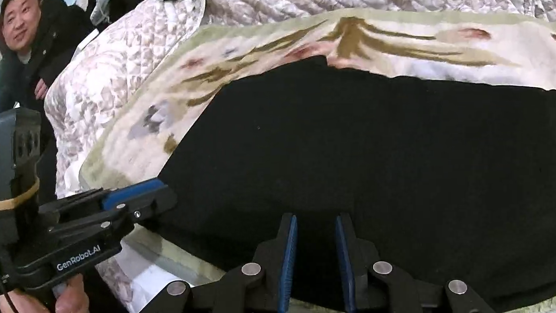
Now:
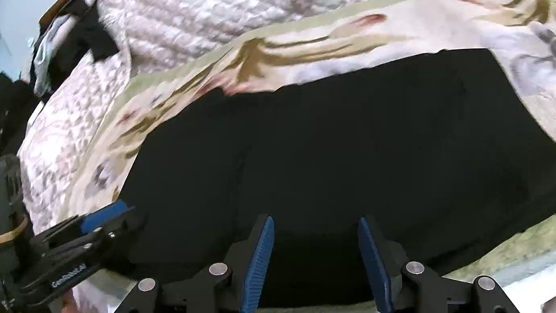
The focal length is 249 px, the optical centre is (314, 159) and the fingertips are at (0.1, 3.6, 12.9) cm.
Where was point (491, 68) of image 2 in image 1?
out of view
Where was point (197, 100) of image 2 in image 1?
[291, 63]
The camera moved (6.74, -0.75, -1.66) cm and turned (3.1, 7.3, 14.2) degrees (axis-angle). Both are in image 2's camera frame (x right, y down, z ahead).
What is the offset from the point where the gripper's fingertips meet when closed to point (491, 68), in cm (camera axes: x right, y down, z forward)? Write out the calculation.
Match in image 1: out of view, so can't triangulate
Depth ≈ 16.2 cm
Right of the camera ≈ 15.2 cm
Down from the camera ≈ -7.7 cm
From the fingertips = (right, down, depth) - fingertips = (15.2, -7.7, 16.2) - (0.1, 3.6, 12.9) = (15.1, -11.3, 3.3) cm
Between the fingers? no
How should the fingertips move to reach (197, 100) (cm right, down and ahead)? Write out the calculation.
Match in image 1: (291, 63)
Lens distortion: too large to triangulate
Depth ≈ 28.1 cm
Right of the camera ≈ -14.6 cm
Down from the camera ≈ -7.4 cm
From the fingertips = (right, down, depth) - fingertips = (-14.6, -7.4, 28.1) - (0.1, 3.6, 12.9) = (-14.7, -11.0, 15.2) cm
Between the fingers? no
